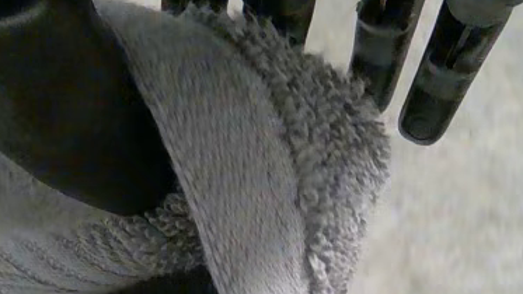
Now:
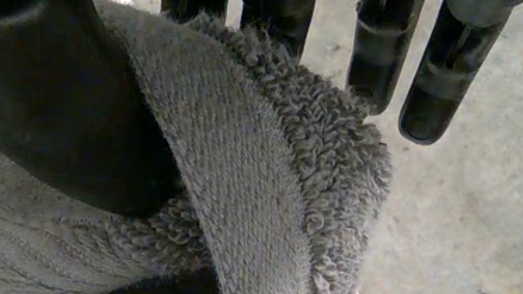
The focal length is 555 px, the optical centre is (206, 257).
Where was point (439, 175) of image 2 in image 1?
[387, 258]
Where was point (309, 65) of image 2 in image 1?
hidden
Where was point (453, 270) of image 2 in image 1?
out of view
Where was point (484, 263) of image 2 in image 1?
out of view
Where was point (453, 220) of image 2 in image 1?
out of view
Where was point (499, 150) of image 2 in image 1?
[444, 238]
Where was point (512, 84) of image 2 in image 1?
[456, 178]
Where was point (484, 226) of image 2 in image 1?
out of view
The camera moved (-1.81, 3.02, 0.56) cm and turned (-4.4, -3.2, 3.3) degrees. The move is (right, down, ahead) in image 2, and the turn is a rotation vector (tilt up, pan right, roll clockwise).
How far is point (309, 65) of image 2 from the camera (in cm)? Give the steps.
Same point in image 1: hidden, so can't triangulate
Depth by eye ≈ 63.5 cm
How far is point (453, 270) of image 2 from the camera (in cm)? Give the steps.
Same point in image 1: out of view, so can't triangulate
Depth by eye ≈ 59.9 cm
